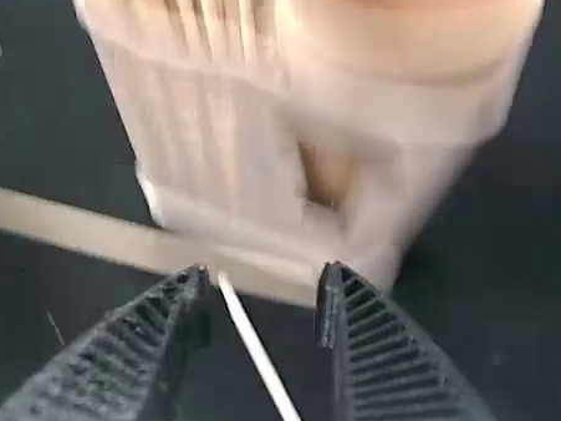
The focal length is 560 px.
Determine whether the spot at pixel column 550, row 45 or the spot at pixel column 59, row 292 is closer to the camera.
spot at pixel column 59, row 292
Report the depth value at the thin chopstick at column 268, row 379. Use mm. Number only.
264
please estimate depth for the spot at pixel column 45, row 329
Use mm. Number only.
267
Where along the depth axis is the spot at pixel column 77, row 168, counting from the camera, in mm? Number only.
296
